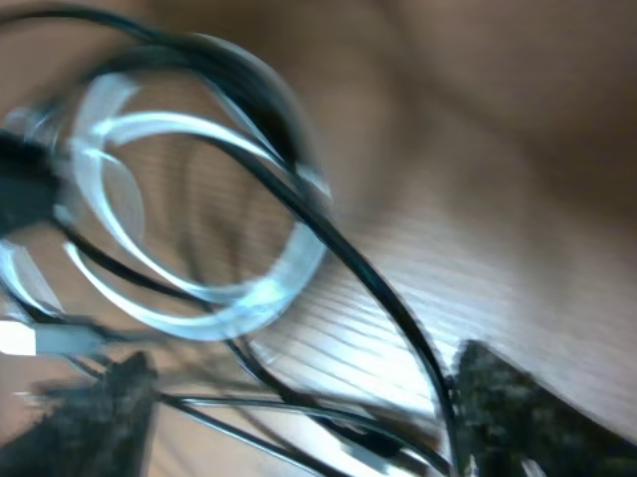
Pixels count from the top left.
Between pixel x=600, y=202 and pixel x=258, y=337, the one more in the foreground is pixel x=600, y=202.
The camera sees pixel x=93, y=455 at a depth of 7.0cm.
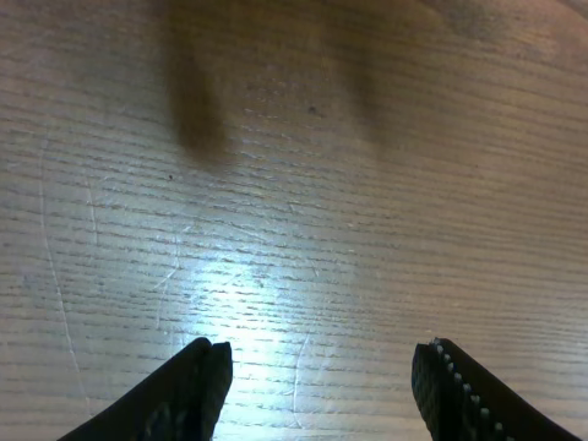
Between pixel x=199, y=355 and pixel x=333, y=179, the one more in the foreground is pixel x=199, y=355.
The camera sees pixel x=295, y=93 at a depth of 13.0cm.
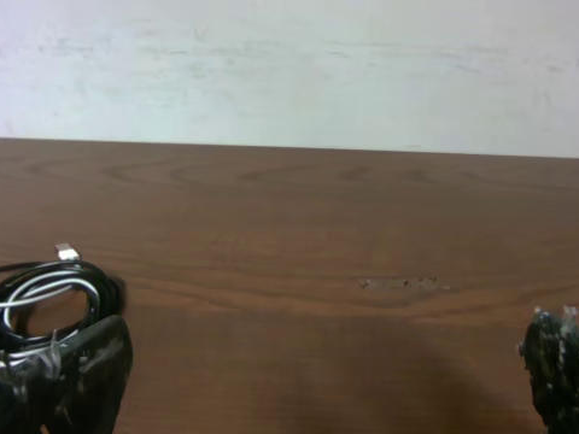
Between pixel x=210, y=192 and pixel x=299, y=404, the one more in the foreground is pixel x=299, y=404.
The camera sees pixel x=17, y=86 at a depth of 61.9cm.
